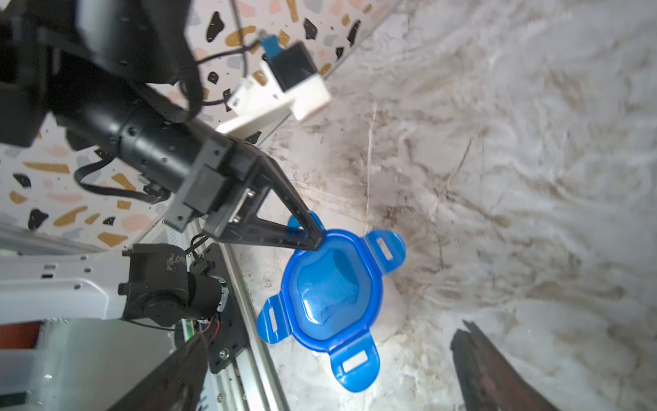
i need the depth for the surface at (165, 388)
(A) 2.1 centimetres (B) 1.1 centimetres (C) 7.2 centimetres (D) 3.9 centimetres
C
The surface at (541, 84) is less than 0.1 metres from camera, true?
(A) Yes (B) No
B
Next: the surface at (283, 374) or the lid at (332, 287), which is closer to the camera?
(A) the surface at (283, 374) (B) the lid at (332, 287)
B
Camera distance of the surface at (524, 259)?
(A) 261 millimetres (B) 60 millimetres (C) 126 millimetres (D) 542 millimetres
A
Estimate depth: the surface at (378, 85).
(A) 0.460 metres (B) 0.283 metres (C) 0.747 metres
A
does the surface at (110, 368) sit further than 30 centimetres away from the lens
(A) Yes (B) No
A
